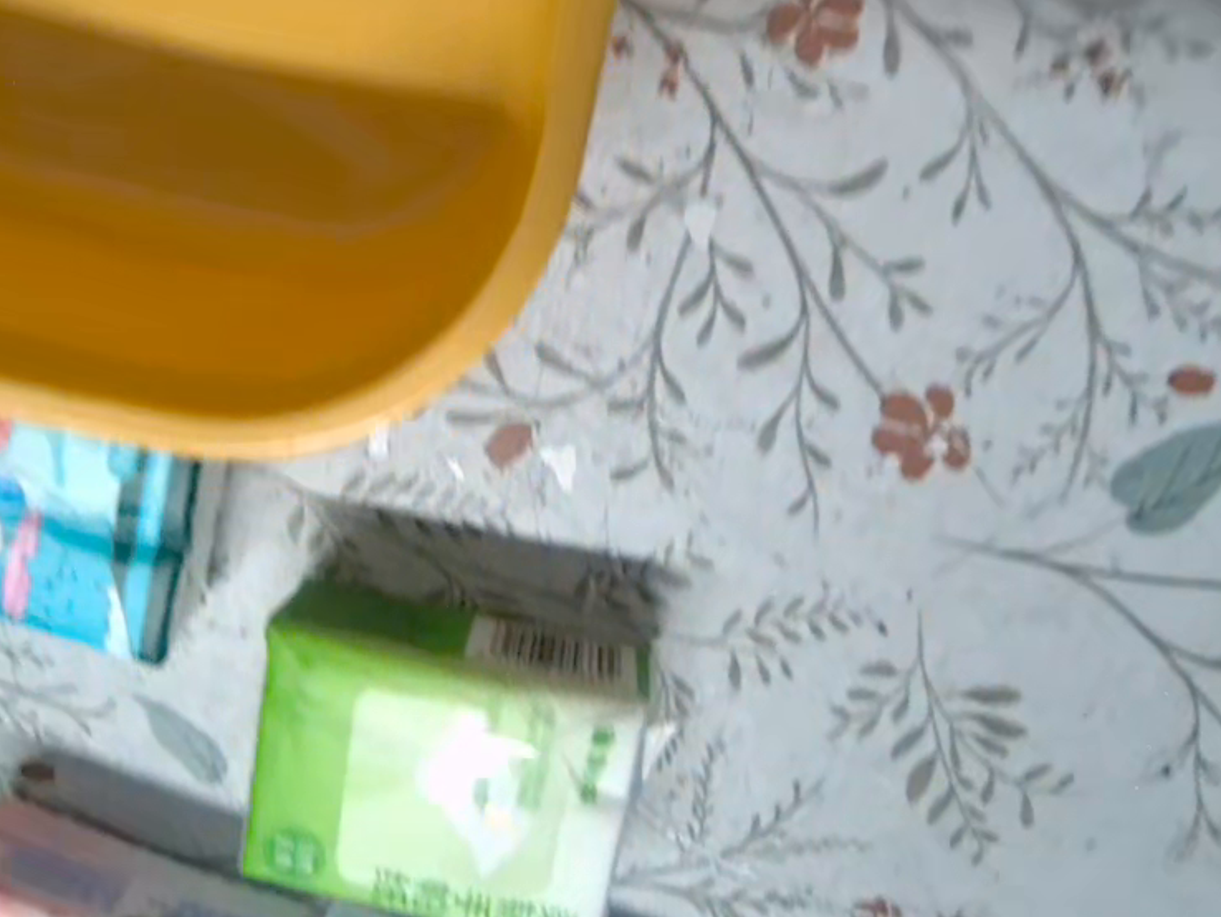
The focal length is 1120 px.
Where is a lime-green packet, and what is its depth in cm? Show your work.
Pixel: (452, 729)
Endpoints: (260, 726), (628, 803)
Size in pixels = √((628 − 260)² + (803 − 726)²) = 376 px
Actual size ≈ 7.1 cm
Distance from the camera = focal length × actual size / size in pixels = 1120 × 7.1 / 376 = 21.1 cm
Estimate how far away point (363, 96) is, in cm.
20.7
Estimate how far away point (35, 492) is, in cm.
20.5
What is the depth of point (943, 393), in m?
0.216
